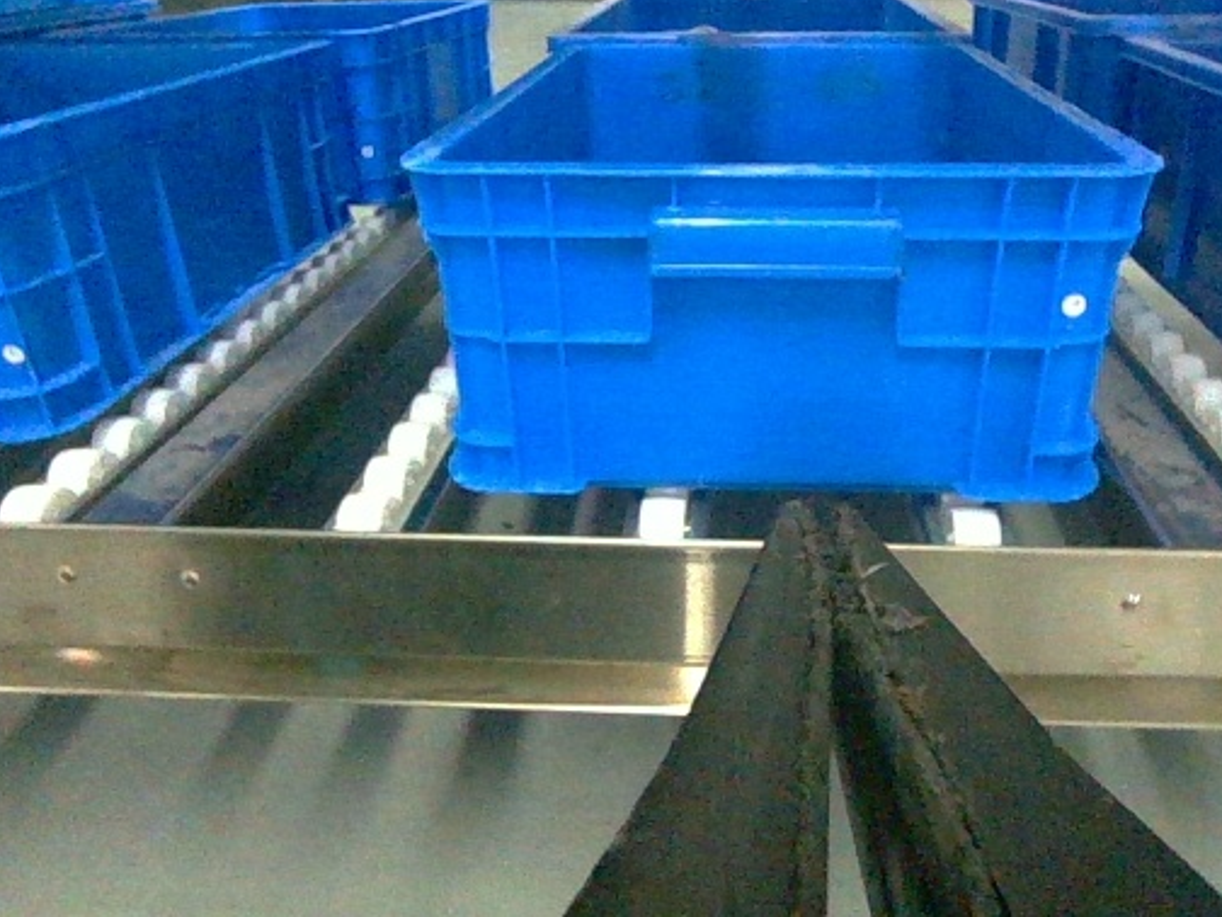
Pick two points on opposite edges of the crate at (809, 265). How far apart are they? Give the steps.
Actual span ≈ 29.0 cm
Endpoints: (440, 260), (1117, 270)
Span in pixels = √((1117 − 440)² + (270 − 260)²) = 677 px
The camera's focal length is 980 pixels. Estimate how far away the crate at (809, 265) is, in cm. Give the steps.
Depth = focal length × actual span / span in pixels = 980 × 29.0 / 677 = 42.0 cm
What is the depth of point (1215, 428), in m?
0.561
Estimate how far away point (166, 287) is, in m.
0.607
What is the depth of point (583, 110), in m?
0.780
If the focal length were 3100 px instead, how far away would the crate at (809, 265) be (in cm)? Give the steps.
Depth = focal length × actual span / span in pixels = 3100 × 29.0 / 677 = 132.8 cm
